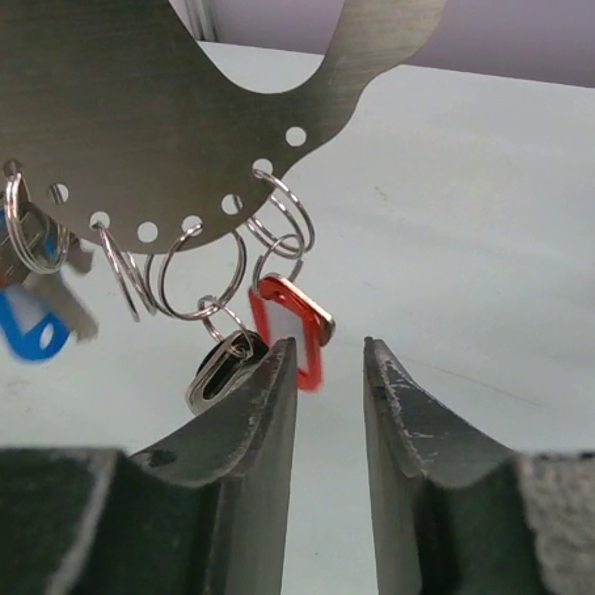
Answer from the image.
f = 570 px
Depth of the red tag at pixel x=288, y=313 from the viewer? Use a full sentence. The distance between the lens and the red tag at pixel x=288, y=313 is 15.2 cm.
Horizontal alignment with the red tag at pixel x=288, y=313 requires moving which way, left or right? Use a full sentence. For alignment with the red tag at pixel x=288, y=313, the direction of travel is left.
